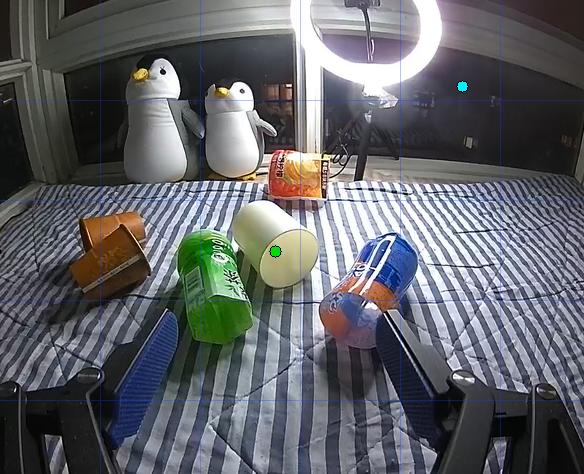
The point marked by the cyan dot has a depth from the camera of 626 mm.
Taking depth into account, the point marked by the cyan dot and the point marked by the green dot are 655 mm apart.
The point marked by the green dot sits 331 mm from the camera.
